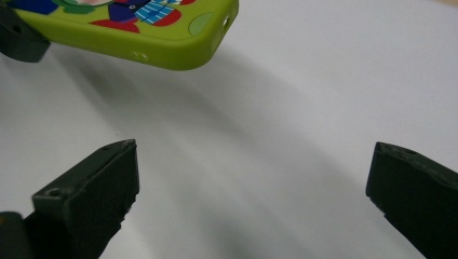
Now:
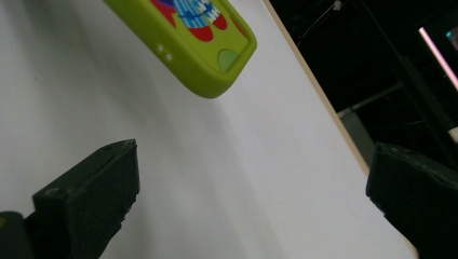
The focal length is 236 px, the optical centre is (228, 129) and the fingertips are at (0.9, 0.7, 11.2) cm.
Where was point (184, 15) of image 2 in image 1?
[147, 17]
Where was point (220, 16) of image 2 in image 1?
out of view
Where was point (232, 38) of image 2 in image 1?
[205, 2]
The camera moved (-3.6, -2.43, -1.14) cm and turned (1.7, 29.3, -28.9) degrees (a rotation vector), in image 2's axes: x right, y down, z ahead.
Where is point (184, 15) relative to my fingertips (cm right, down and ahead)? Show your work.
Match in image 1: (147, 17)
Lens distortion: small
Without the rotation = (147, 17) rotated by (-1.7, -29.3, 28.9) degrees = (73, -73)
Parallax in x = 73 - 184 = -111 px
Pixels from centre = 73 - 228 = -155 px
Depth = (focal length * move right - pixels from centre * move ahead) / parallax = (236 * (-3.6) - (-155) * (-1.14)) / (-111) = (-849.6 - 176.7) / (-111) = -1026.3 / (-111) = 9.2 cm
Right of the camera = (x - centre x) * depth / focal length = (184 - 228) * 9.2 / 236 = -1.7 cm
Down from the camera = (y - centre y) * depth / focal length = (15 - 129) * 9.2 / 236 = -4.4 cm
Offset = (right, down, depth) - fingertips = (-1.7, -4.4, 9.2) - (0.9, 0.7, 11.2) = (-2.6, -5.1, -2.0) cm
Is that point where the fingertips would close? no
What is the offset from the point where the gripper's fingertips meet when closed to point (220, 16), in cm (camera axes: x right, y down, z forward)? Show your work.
Match in image 1: out of view, so can't triangulate
Estimated depth ~ 12.5 cm
Right of the camera = (x - centre x) * depth / focal length = (220 - 228) * 12.5 / 236 = -0.4 cm
Down from the camera = (y - centre y) * depth / focal length = (16 - 129) * 12.5 / 236 = -6.0 cm
Offset = (right, down, depth) - fingertips = (-0.4, -6.0, 12.5) - (0.9, 0.7, 11.2) = (-1.3, -6.7, 1.3) cm
Is that point where the fingertips would close? no
